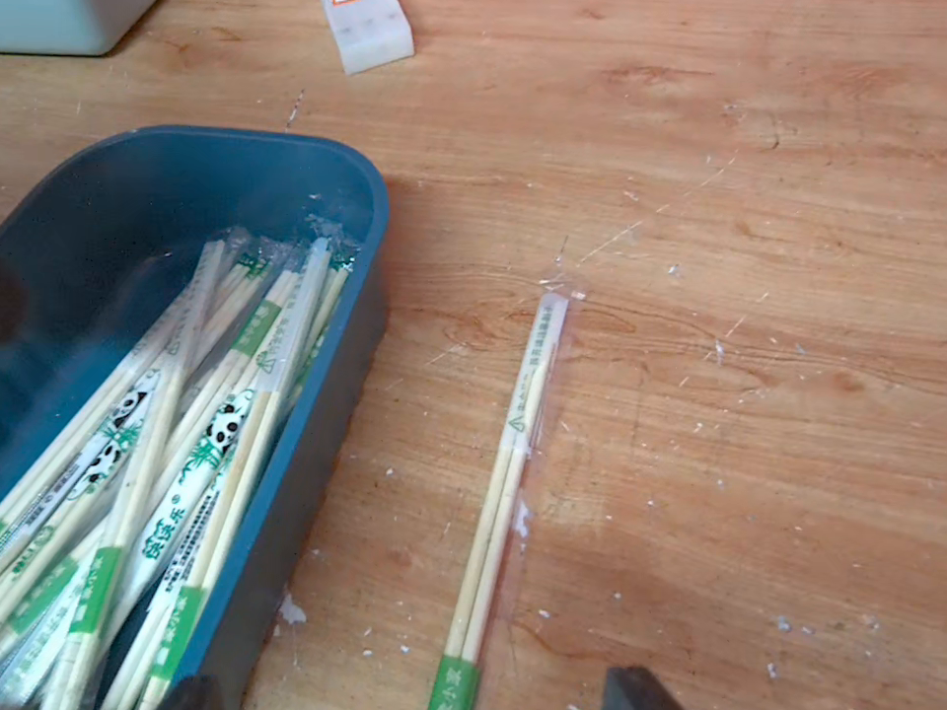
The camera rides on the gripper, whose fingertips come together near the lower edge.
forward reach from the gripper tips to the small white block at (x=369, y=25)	40.4 centimeters
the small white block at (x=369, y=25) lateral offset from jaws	left 3.3 centimeters
